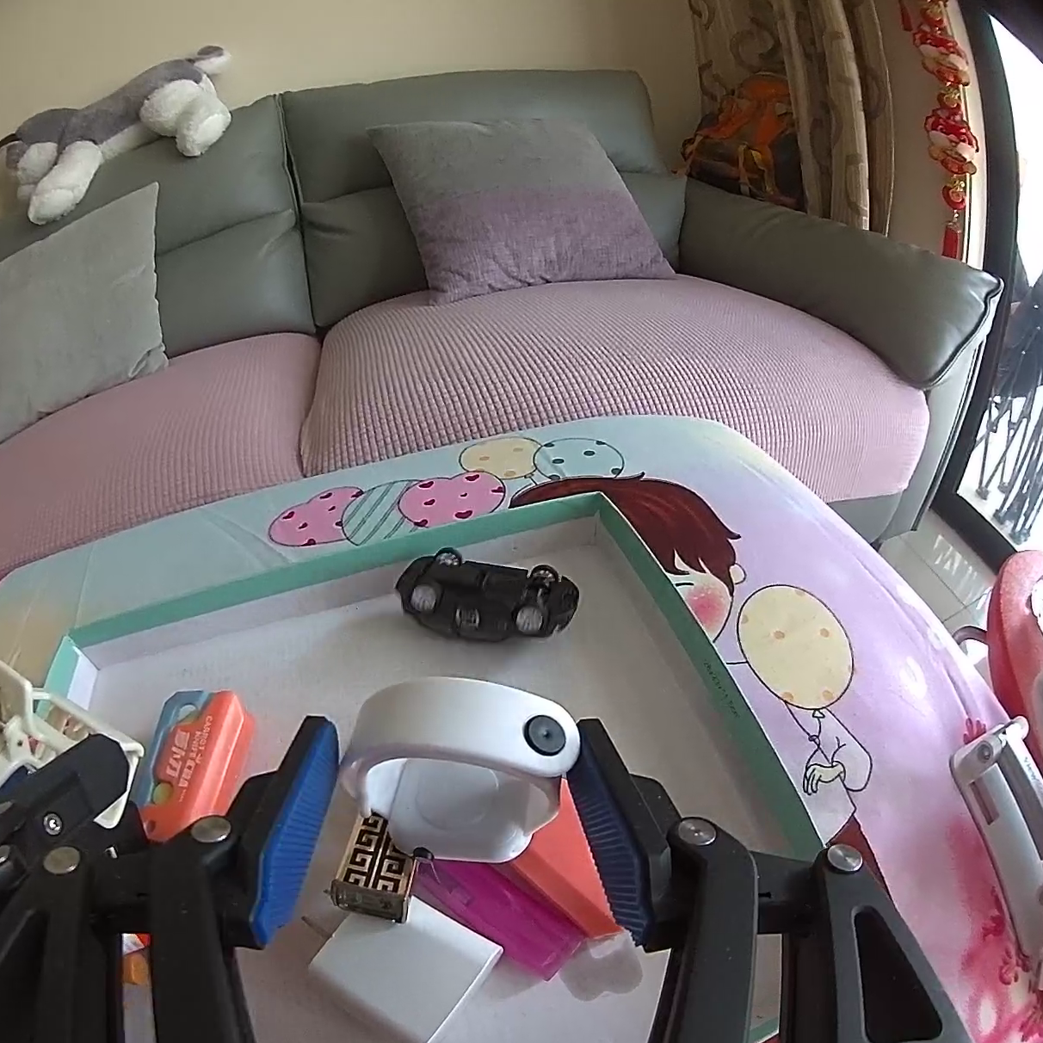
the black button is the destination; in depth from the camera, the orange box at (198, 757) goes closer
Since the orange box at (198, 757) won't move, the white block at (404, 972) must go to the left in the image to meet it.
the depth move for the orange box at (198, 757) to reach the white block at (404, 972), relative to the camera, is closer
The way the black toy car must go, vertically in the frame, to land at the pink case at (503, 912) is down.
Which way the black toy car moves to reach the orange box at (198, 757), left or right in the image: left.
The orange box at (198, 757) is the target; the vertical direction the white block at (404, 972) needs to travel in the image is up.
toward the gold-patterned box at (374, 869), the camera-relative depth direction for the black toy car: closer
